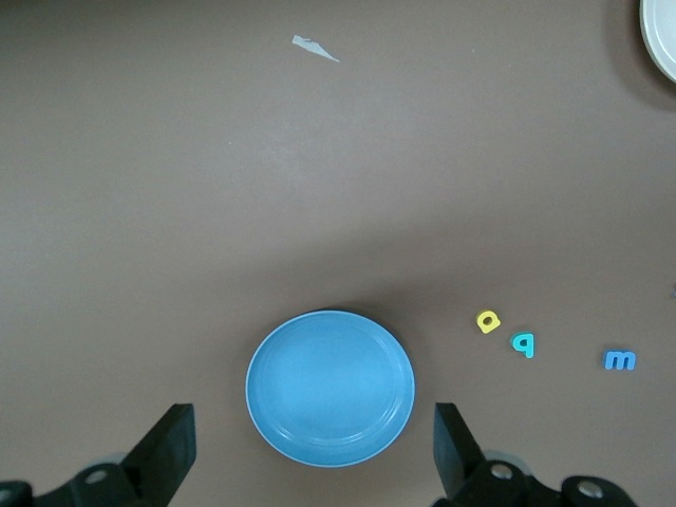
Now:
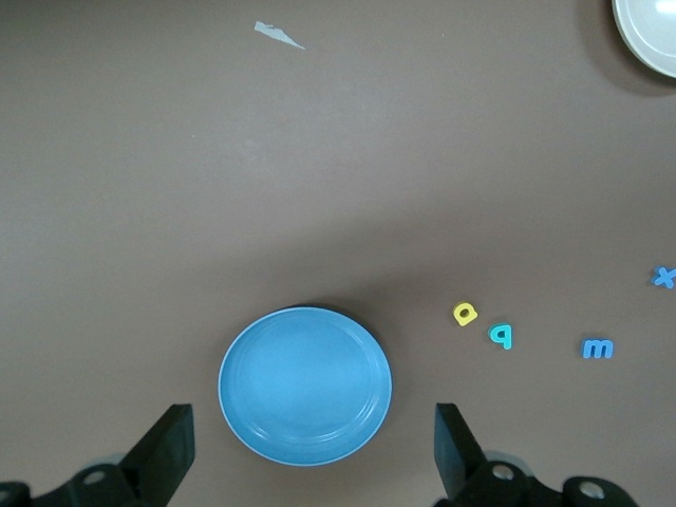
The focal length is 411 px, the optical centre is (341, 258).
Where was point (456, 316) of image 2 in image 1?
[480, 323]
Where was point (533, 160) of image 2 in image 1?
[559, 172]
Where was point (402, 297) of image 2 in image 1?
[427, 303]
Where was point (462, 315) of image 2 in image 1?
[485, 323]
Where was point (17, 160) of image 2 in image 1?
[63, 163]
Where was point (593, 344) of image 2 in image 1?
[615, 356]
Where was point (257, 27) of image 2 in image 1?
[294, 41]
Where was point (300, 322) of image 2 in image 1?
[327, 325]
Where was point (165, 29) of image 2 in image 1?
[207, 41]
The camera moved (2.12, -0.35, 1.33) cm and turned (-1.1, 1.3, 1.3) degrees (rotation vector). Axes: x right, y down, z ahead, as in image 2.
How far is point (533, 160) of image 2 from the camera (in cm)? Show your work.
Match in image 1: (559, 172)
Lens distortion: small
Corrected for the turn = (559, 172) rotated by (1.1, -1.3, -1.3) degrees = (546, 160)
Shift in x = 546 - 533 = 13 px
Pixels from centre = 546 - 341 = 205 px
Depth = (focal length * move right - pixels from centre * move ahead) / shift = (411 * 2.12 - 205 * 1.33) / 13 = (871.32 - 272.65) / 13 = 598.67 / 13 = 46.1 cm
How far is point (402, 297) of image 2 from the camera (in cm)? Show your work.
Match in image 1: (427, 303)
Lens distortion: small
Corrected for the turn = (427, 303) rotated by (1.1, -1.3, -1.3) degrees = (418, 293)
Shift in x = 418 - 402 = 16 px
Pixels from centre = 418 - 341 = 77 px
Depth = (focal length * move right - pixels from centre * move ahead) / shift = (411 * 2.12 - 77 * 1.33) / 16 = (871.32 - 102.41) / 16 = 768.91 / 16 = 48.1 cm
